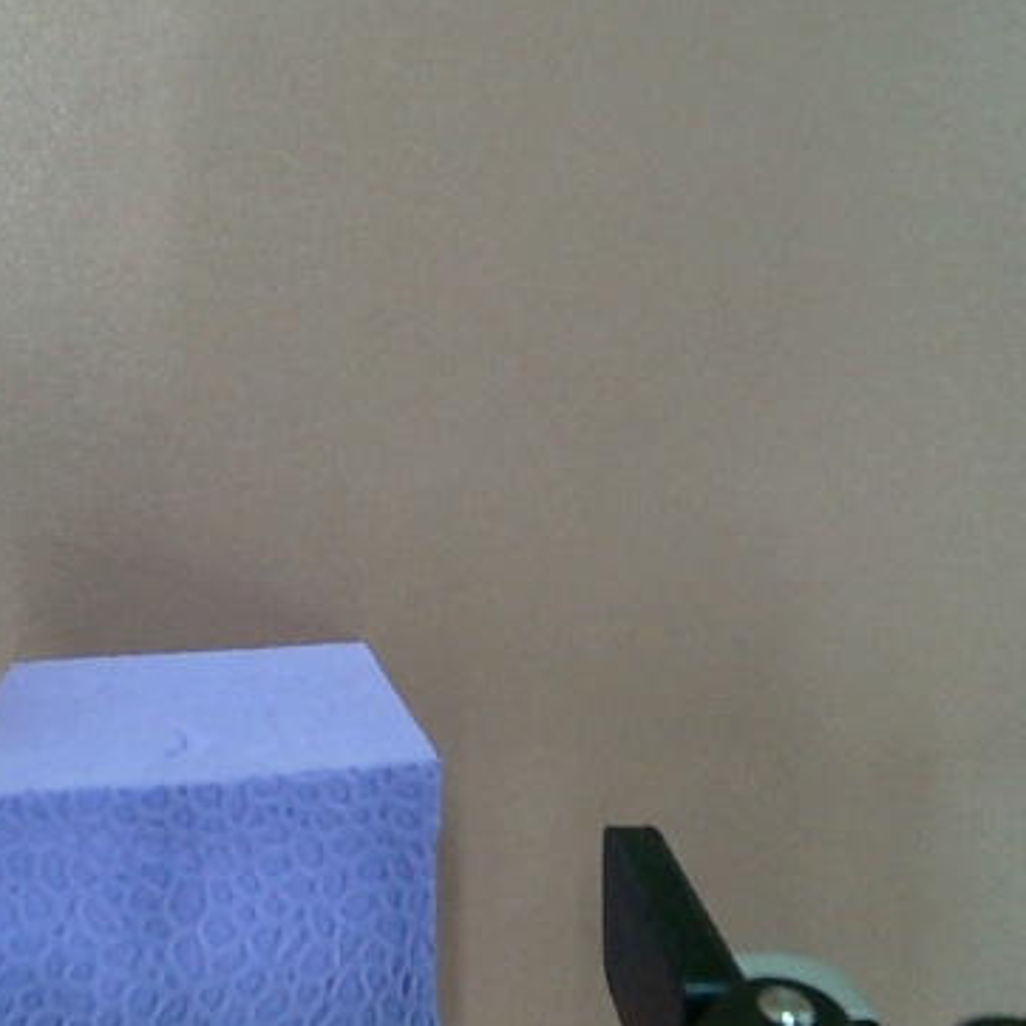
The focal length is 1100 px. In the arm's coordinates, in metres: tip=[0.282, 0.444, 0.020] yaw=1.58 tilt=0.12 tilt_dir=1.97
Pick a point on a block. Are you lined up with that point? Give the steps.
Block: pixel (185, 840)
Where the gripper would land: (280, 848)
Offset right in the image ≈ -0.013 m
Offset up in the image ≈ 0.017 m
Image right, in the arm's axes = (cos(yaw), sin(yaw)) = (cos(1.58), sin(1.58)) = (-0.009, 1.000)
Image up, in the arm's axes = (-sin(yaw), cos(yaw)) = (-1.000, -0.009)
Move = offset right * image right + offset up * image up = -0.013 * (-0.009, 1.000) + 0.017 * (-1.000, -0.009) = (-0.017, -0.013) m
New position = tip + move = (0.282, 0.444) + (-0.017, -0.013) = (0.265, 0.431) m
Distance to move = sqrt((-0.017)^2 + (-0.013)^2) = 0.021 m
Lined up (within 0.02 m)? 0.021 >= 0.02, so no
